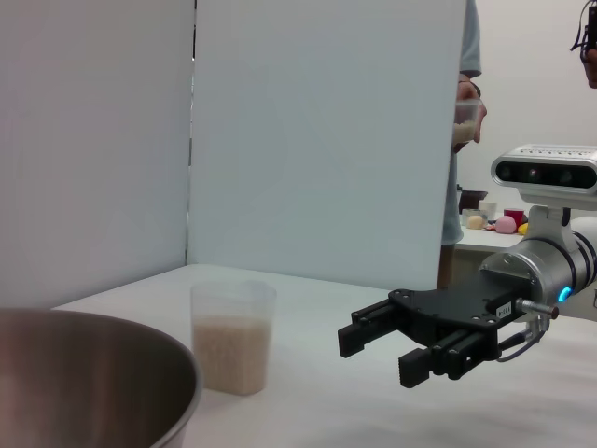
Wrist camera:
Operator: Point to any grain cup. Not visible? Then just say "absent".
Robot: (233, 337)
